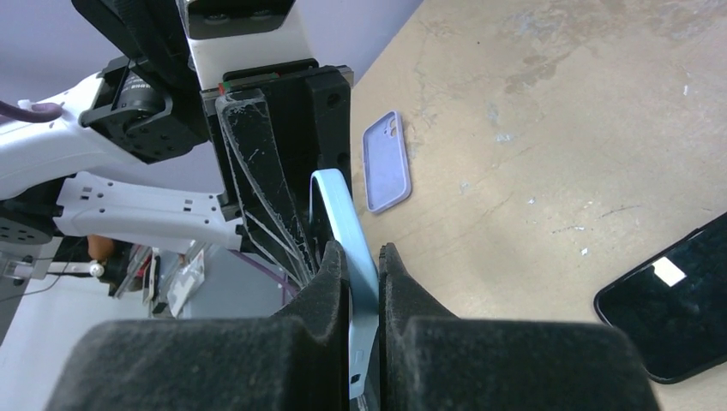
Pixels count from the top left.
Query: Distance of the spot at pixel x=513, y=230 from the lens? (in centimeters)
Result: 37.7 centimeters
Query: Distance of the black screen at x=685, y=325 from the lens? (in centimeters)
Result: 25.4 centimeters
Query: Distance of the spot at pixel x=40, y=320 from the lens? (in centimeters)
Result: 224.0 centimeters
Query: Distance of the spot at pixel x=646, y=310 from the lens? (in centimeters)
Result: 27.2 centimeters
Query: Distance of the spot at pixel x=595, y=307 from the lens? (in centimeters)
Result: 29.6 centimeters
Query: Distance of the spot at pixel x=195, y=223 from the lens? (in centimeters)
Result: 44.4 centimeters
